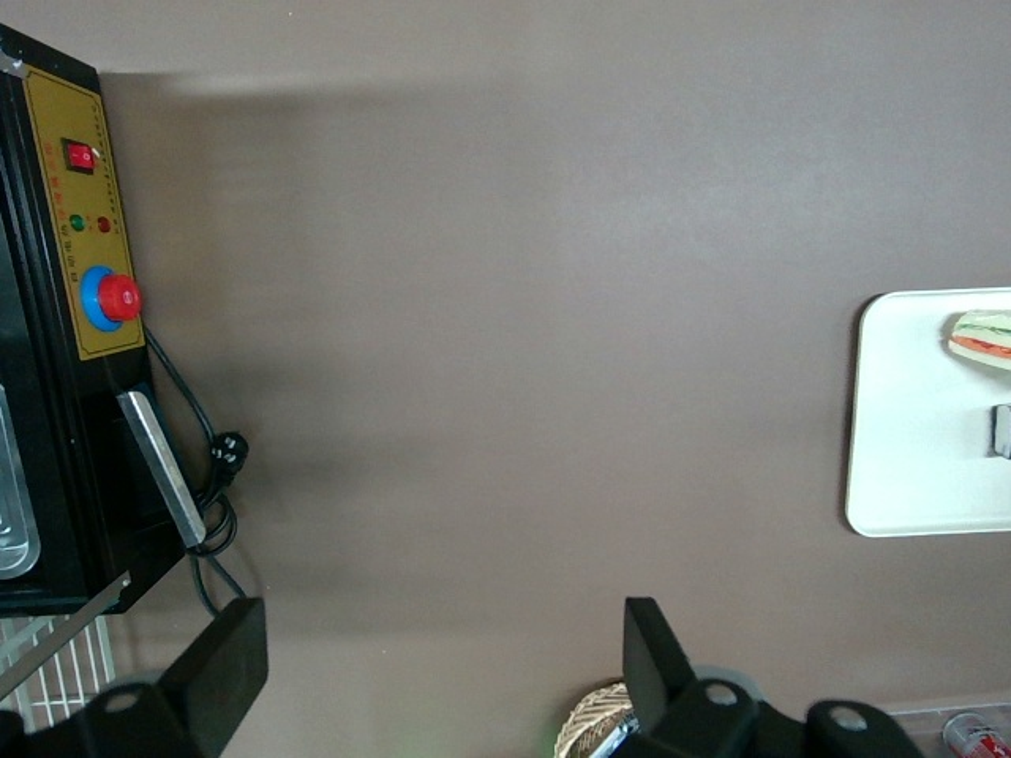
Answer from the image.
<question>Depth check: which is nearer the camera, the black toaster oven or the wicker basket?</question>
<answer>the black toaster oven</answer>
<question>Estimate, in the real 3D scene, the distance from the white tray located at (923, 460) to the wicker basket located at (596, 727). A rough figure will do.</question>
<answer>43 cm</answer>
